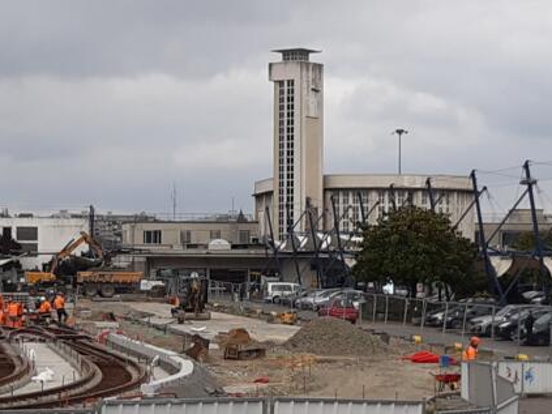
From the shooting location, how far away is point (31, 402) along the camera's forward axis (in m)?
25.3

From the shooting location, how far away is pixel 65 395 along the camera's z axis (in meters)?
27.6

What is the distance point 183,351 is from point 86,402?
18934mm

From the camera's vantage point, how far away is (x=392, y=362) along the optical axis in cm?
4054

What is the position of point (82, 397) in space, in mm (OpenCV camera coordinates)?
(-4059, 4011, 26365)

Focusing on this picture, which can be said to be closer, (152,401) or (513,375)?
(152,401)

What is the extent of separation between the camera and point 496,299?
251 feet

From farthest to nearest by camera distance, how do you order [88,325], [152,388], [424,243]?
[424,243]
[88,325]
[152,388]

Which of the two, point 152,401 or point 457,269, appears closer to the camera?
point 152,401

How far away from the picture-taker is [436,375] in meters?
29.8

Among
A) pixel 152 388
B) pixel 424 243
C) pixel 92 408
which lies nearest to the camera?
pixel 92 408

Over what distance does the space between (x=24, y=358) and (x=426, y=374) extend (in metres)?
13.7

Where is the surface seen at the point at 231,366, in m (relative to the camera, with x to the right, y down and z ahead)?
(-1.35, 4.84, 38.36)

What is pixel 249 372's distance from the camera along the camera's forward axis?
36.0m

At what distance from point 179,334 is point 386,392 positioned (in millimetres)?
24086

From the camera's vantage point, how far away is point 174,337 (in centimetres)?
5168

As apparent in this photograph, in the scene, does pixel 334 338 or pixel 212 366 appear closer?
pixel 212 366

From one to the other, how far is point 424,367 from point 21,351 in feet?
49.0

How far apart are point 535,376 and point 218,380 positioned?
798 centimetres

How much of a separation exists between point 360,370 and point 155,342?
15396 mm

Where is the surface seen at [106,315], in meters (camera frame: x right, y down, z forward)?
(-9.33, 5.96, 69.10)

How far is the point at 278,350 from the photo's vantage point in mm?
46288

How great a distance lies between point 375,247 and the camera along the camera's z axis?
77346 millimetres
